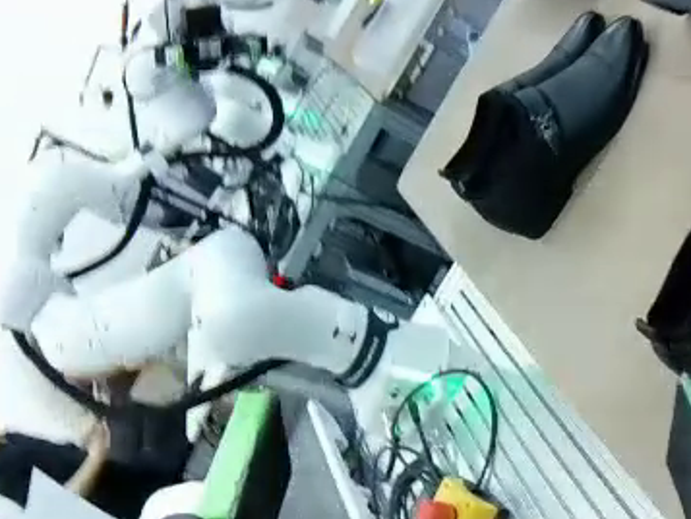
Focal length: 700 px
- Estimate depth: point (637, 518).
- 635 mm.
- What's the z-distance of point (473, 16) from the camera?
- 2001 mm.
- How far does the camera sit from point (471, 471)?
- 912 mm.
